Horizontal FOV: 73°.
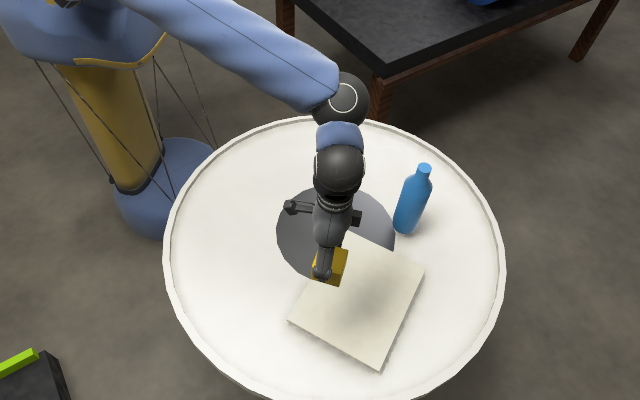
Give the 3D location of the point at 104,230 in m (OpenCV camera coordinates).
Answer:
(-1.041, 0.147, 2.090)

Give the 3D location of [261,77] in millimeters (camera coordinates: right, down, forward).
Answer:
(-83, -175, 617)

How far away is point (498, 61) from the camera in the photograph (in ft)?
10.135

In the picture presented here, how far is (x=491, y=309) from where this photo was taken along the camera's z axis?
1.158m

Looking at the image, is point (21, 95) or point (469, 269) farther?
point (21, 95)

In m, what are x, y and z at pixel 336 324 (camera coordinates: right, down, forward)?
(0.042, 0.314, 1.092)

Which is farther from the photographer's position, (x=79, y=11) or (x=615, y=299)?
(x=615, y=299)

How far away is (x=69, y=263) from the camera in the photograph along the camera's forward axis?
6.485 ft

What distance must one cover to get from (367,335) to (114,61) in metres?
1.096

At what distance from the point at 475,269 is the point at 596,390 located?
40.27 inches

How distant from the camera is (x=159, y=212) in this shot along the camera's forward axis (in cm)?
193.3

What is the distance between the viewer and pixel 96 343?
1.768m

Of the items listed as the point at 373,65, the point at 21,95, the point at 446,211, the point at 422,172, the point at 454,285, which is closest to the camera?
the point at 422,172

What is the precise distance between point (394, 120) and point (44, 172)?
198.0 centimetres

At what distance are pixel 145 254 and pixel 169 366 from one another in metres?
0.549

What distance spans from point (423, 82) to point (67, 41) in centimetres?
219.4

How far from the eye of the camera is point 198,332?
3.584 feet

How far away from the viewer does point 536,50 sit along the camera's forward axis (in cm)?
319.6

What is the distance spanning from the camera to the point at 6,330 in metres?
1.781

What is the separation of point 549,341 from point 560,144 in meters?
1.285

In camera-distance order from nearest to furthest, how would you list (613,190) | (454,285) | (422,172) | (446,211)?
(422,172) → (454,285) → (446,211) → (613,190)

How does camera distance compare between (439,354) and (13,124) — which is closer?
(439,354)

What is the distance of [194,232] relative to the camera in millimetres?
1269
